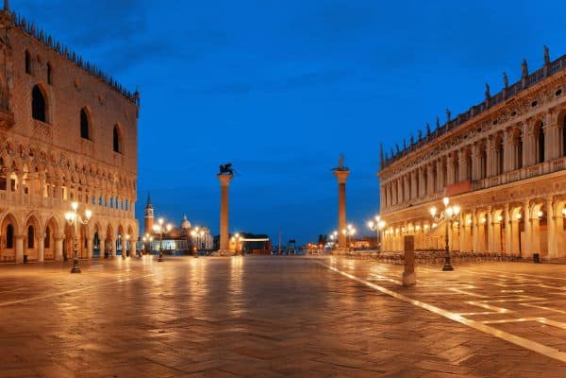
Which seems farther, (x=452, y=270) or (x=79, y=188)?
(x=79, y=188)

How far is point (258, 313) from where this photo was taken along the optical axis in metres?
11.6

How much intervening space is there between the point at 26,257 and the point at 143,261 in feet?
29.0

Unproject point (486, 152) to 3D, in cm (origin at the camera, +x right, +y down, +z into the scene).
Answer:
(1583, -283, 4416)

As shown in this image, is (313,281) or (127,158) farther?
(127,158)

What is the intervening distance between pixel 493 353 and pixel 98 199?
54.7 metres

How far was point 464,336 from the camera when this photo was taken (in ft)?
28.7

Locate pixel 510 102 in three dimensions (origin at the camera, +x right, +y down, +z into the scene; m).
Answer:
(15.51, -5.88, 38.62)

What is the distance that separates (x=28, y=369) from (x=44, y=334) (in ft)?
8.72

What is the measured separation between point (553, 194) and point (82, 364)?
31726 millimetres

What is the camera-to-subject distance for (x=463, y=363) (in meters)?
6.91

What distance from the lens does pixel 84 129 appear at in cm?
5503

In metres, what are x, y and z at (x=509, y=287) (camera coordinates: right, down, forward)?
(7.02, 3.05, 17.56)

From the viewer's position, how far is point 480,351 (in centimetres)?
766

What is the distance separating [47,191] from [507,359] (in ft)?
155

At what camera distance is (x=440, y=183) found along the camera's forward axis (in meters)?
54.5

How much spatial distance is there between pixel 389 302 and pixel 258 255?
5820cm

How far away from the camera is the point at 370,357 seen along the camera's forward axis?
724cm

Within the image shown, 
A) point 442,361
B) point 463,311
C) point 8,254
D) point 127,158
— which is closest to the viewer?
point 442,361

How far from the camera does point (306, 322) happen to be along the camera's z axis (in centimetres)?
1023

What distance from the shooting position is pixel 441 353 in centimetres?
746

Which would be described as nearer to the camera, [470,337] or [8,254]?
[470,337]

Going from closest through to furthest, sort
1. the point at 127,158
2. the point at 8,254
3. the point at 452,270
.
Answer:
the point at 452,270 → the point at 8,254 → the point at 127,158
